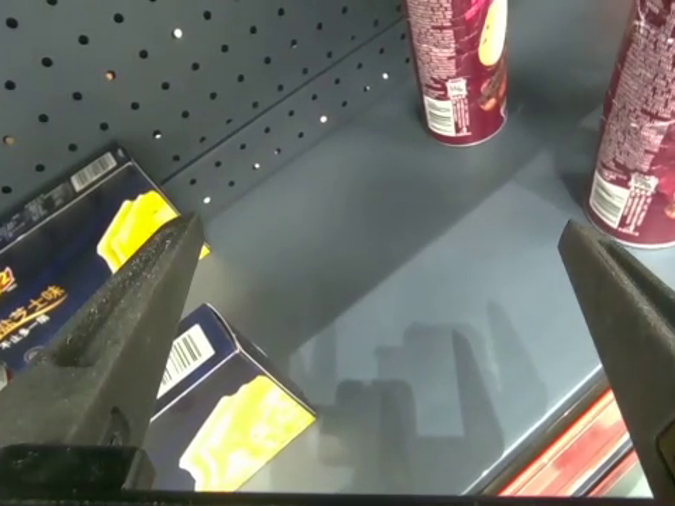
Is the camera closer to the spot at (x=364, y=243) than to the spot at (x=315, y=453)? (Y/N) N
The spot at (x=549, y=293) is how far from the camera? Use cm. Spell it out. twenty-seven centimetres
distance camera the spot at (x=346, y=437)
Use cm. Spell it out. twenty-five centimetres
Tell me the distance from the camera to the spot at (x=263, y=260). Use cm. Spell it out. thirty-three centimetres
